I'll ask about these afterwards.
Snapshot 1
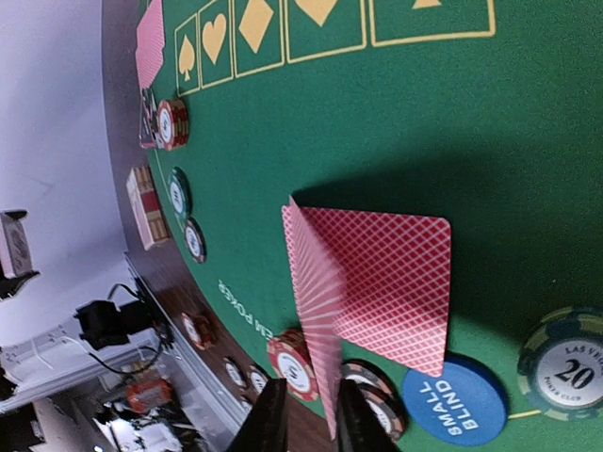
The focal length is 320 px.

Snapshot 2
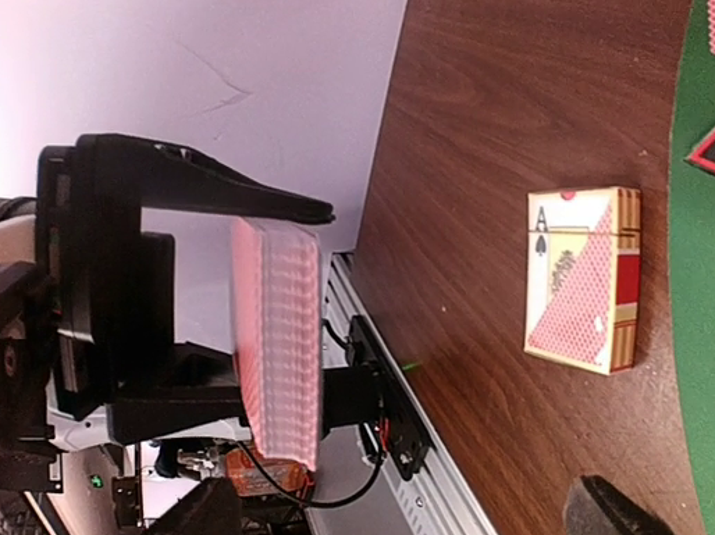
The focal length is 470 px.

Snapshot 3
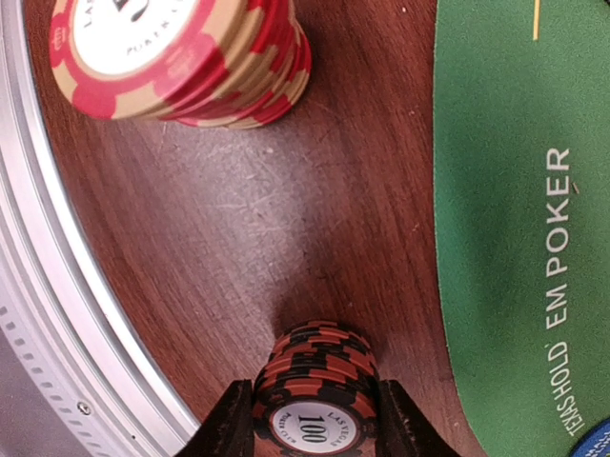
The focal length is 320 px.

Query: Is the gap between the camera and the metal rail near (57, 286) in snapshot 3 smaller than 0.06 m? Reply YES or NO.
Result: NO
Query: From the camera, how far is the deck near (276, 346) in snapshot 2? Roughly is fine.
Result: 0.11 m
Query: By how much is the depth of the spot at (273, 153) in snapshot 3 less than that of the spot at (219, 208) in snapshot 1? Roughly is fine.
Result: 0.11 m
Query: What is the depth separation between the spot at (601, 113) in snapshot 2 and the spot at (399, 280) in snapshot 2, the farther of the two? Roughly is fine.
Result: 0.24 m
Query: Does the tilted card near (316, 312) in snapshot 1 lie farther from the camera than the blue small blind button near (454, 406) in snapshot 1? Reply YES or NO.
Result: YES
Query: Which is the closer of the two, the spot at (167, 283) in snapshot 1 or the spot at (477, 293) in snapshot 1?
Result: The spot at (477, 293) in snapshot 1
